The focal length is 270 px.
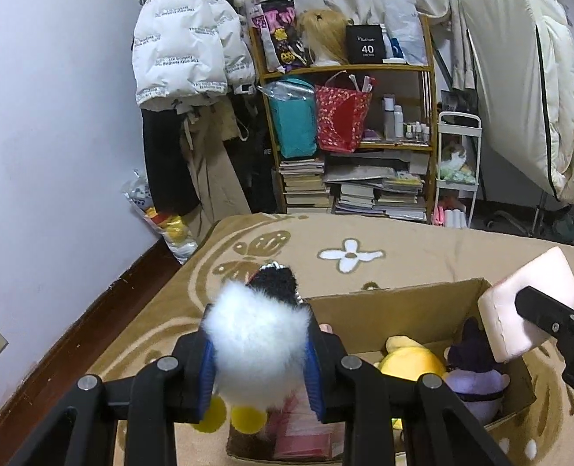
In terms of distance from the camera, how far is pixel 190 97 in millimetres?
827

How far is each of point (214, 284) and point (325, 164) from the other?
883 millimetres

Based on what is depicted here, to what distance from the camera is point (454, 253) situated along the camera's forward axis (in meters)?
0.428

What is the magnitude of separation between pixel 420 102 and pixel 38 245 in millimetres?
1703

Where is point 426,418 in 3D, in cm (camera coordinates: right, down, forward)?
(3.6, 4.5, 4.9)

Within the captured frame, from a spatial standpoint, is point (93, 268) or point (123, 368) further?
point (93, 268)

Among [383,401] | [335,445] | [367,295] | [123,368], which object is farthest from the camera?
[123,368]

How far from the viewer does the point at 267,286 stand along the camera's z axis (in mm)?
113

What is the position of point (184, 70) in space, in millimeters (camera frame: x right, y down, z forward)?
(-296, -496, 673)

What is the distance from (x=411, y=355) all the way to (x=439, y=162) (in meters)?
0.954

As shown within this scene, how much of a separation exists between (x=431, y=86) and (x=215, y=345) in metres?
1.099

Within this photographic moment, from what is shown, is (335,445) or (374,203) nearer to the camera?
(335,445)

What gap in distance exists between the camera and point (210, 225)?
1.204 metres

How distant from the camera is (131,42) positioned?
2.960ft

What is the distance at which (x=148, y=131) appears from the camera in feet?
3.012

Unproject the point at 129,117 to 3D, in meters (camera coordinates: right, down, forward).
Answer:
(-0.694, -0.535, 0.999)

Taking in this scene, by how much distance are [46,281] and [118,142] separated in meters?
0.661

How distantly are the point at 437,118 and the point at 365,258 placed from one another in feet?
2.562

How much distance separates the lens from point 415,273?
1.317 feet

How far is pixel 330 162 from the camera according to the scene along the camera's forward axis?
3.837ft

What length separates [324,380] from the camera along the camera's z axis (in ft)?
0.230

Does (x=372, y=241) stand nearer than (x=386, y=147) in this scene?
Yes

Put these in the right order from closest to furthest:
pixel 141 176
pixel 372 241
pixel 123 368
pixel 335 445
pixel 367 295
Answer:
pixel 335 445
pixel 367 295
pixel 123 368
pixel 372 241
pixel 141 176
